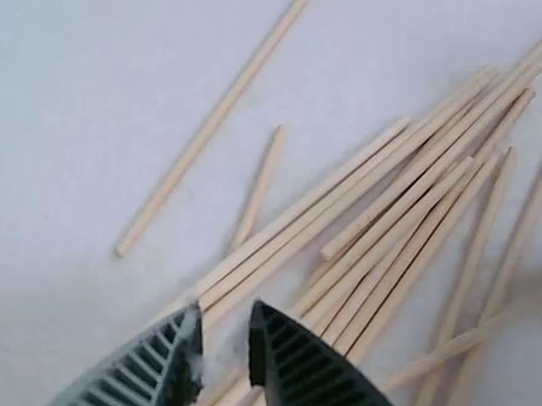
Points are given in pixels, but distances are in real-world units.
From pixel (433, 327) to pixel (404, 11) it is 14.9 cm.
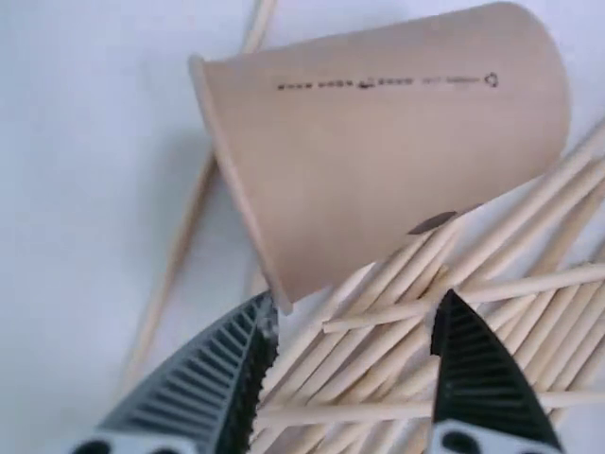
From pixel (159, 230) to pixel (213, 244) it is 1.9 cm.
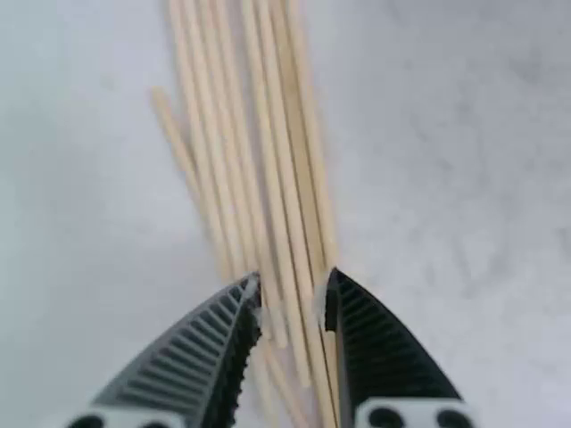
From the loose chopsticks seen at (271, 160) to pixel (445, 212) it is 7.3 cm.
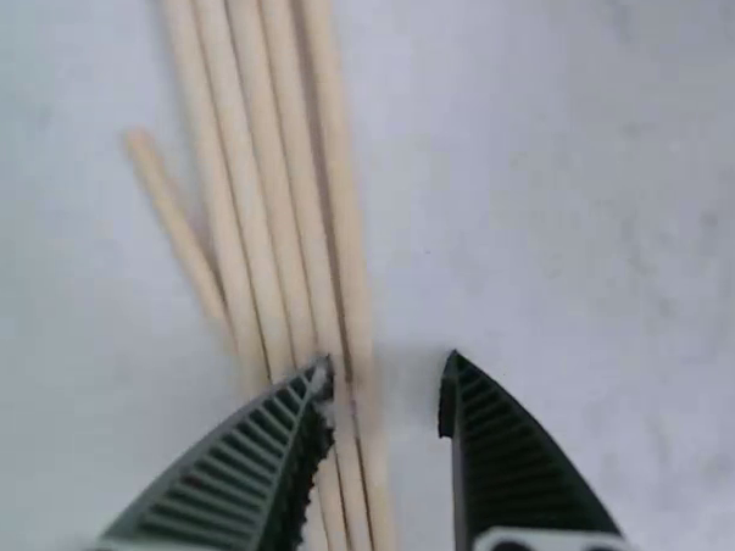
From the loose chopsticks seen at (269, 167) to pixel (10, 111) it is 5.6 cm.
